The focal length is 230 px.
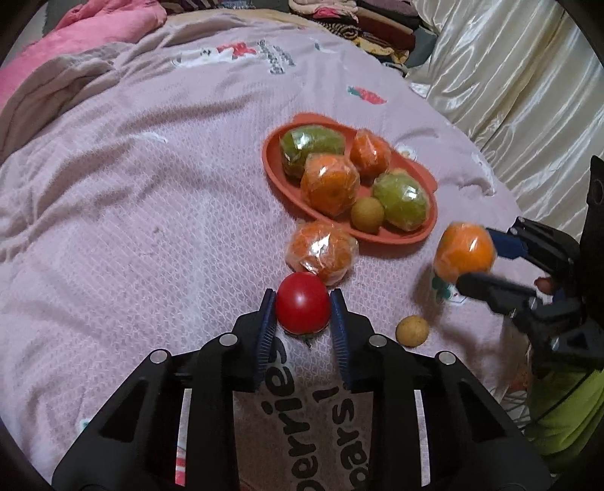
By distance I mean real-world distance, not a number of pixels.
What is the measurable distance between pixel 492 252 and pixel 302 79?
0.317m

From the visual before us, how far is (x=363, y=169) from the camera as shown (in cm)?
19.0

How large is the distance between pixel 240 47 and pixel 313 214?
41.5 centimetres

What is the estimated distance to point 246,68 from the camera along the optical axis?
256 mm

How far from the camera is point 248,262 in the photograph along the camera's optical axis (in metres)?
0.134

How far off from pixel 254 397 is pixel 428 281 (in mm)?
153

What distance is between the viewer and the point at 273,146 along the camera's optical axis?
0.178 m

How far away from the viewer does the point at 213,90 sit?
0.198 m

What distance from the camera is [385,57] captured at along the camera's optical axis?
1.159m

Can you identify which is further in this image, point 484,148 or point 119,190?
point 484,148

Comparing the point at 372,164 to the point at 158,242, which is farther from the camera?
the point at 372,164

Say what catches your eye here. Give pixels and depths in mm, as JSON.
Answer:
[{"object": "wrapped orange", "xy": [321, 251], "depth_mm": 128}, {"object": "orange plate", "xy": [272, 166], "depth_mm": 169}, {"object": "small brown fruit", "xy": [412, 331], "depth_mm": 136}, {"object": "red tomato", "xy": [302, 304], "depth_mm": 108}, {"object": "bedspread", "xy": [151, 227], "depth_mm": 127}]

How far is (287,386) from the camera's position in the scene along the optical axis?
0.353 ft

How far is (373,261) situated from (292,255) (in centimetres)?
6.3

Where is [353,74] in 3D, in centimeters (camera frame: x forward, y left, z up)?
(35.6, -9.8, 32.1)

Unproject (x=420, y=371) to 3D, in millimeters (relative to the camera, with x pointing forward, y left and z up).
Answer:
(63, -41, -44)

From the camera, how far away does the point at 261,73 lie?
257 mm

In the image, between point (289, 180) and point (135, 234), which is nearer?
point (135, 234)
